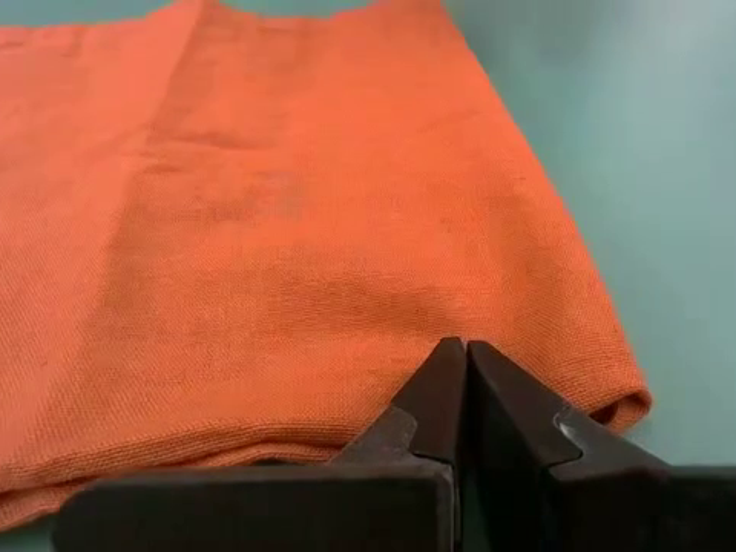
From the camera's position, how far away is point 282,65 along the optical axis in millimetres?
197

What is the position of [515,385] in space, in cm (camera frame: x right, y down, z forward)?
(2.5, 1.8, 8.0)

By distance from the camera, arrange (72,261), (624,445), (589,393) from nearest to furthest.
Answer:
(624,445), (589,393), (72,261)

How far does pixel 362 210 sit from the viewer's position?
0.472 ft

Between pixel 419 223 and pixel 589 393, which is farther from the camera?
pixel 419 223

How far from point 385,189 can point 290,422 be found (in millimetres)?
75

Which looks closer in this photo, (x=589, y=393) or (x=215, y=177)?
(x=589, y=393)

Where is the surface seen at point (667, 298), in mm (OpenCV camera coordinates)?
(79, 6, 123)

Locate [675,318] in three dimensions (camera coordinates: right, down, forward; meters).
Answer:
(0.079, 0.011, 0.119)

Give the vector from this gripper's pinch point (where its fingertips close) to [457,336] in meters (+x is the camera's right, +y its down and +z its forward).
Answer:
(-0.001, -0.006, 0.008)

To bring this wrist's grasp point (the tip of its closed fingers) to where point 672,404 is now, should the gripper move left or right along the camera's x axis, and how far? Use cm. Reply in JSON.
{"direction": "right", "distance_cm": 4.7}

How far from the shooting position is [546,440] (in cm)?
6.2

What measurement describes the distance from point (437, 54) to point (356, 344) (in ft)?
0.420

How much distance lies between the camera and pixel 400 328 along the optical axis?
11.9cm

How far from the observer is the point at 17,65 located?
20.4 centimetres

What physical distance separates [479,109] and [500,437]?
12.2cm

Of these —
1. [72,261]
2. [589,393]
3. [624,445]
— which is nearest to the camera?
[624,445]

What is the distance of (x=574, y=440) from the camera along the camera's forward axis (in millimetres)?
61

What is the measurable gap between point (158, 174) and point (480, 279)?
10.2cm

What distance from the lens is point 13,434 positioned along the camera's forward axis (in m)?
0.106

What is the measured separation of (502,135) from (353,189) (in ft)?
0.165

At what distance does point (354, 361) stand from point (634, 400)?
6.2cm

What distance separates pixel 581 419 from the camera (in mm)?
67

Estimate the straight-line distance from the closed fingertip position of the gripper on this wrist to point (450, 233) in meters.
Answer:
0.042

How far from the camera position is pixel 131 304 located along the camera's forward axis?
5.03 inches

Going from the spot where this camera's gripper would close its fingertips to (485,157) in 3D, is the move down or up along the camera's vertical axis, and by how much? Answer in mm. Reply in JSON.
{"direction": "up", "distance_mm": 56}
